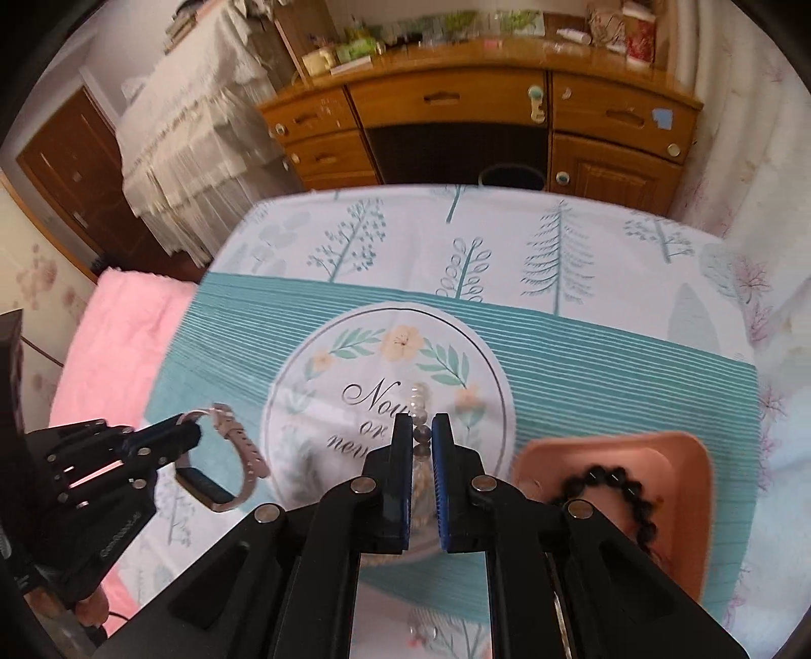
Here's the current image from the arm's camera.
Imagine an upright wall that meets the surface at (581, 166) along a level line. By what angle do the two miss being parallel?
Approximately 2°
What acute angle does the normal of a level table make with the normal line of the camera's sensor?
Approximately 33°
